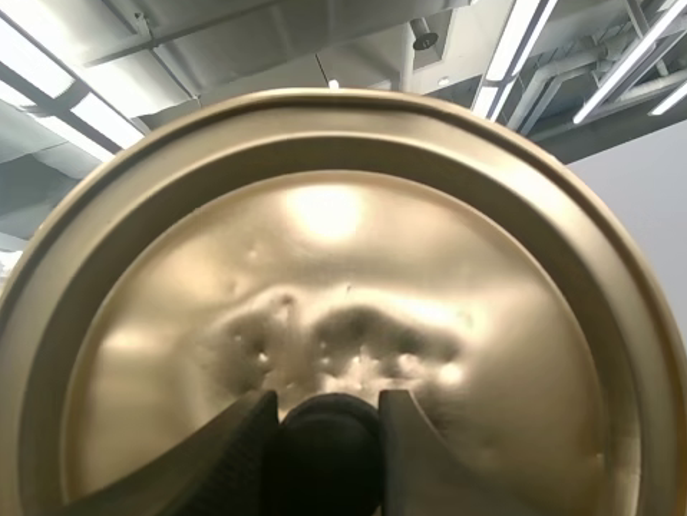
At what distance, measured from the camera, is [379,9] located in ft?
8.21

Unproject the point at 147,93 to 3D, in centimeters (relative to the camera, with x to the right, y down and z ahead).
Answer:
(-91.7, -77.1, 270.6)

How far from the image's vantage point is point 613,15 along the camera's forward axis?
11.077 ft

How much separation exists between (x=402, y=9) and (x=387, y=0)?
10.4cm

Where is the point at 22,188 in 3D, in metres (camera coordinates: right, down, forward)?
(-1.966, -0.426, 3.576)

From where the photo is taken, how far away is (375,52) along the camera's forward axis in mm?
3189

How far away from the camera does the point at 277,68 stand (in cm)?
289.7

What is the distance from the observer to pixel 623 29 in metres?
3.61

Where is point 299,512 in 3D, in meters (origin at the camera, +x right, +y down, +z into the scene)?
(-0.009, 0.052, 0.115)

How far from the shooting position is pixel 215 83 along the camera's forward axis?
109.84 inches

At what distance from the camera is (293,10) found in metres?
2.40

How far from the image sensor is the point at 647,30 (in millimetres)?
3135

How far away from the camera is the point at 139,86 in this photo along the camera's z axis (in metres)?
2.65

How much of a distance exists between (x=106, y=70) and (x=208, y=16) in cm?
52.8

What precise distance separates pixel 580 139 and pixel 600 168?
468.7 cm
